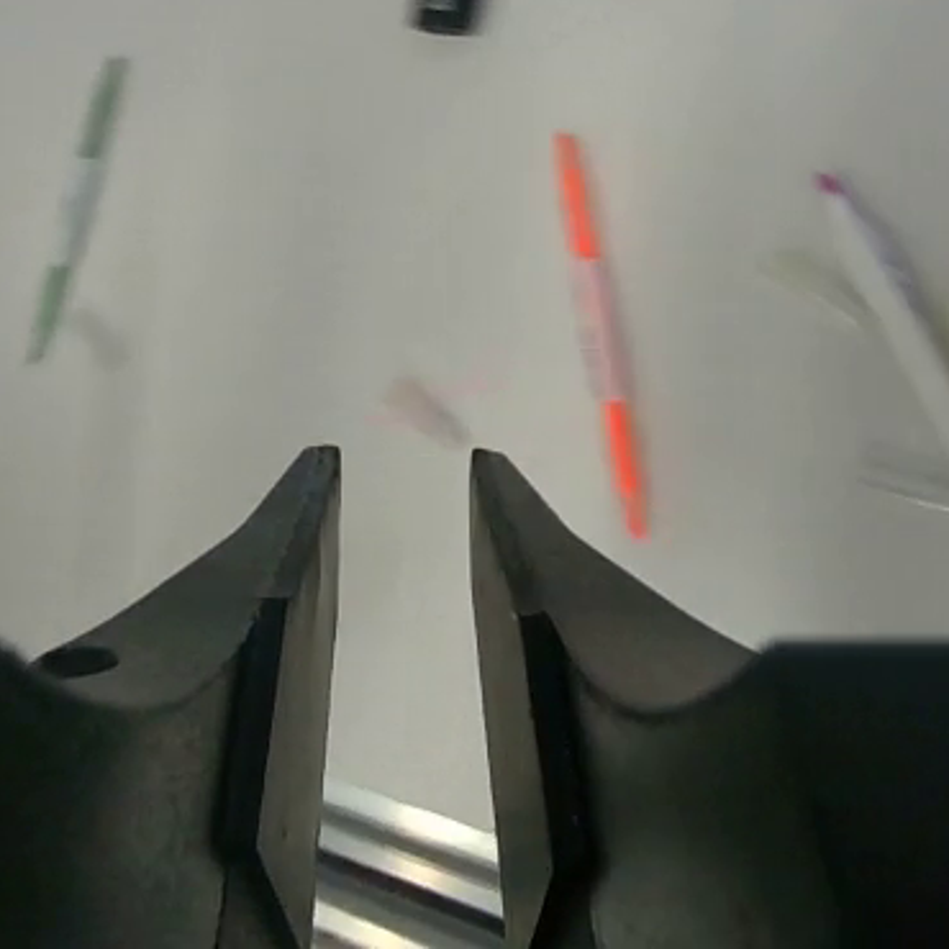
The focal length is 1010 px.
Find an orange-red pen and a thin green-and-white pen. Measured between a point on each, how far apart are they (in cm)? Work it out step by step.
Orange-red pen: pixel (596, 314), depth ≈ 33.4 cm
Thin green-and-white pen: pixel (78, 216), depth ≈ 43.7 cm
Difference across the image ≈ 21.2 cm
Depth difference = 43.7 - 33.4 = 10.3 cm
Distance = sqrt(difference across the image^2 + depth difference^2) = sqrt(21.2^2 + 10.3^2) = 23.6 cm
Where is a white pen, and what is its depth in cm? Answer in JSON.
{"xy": [870, 257], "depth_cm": 29.7}
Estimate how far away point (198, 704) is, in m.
0.060
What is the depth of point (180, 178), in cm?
41.7
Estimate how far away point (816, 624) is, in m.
0.303
